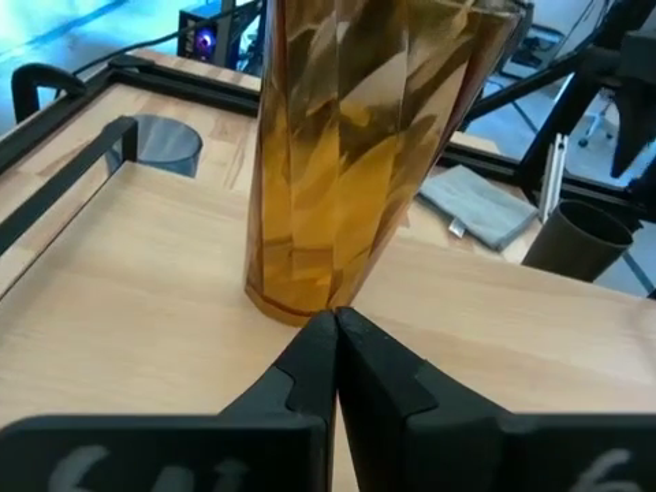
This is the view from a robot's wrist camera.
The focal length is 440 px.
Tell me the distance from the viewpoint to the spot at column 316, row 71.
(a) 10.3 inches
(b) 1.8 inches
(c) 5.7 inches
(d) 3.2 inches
c
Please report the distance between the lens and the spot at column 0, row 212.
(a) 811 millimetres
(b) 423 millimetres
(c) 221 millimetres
b
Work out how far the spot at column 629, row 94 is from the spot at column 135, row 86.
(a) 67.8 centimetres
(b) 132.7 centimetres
a
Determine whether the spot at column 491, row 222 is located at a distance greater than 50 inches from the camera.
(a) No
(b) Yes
a
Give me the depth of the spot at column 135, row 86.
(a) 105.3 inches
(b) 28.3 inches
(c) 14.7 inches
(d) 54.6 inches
b
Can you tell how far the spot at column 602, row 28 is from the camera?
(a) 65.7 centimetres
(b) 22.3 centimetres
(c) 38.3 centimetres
a
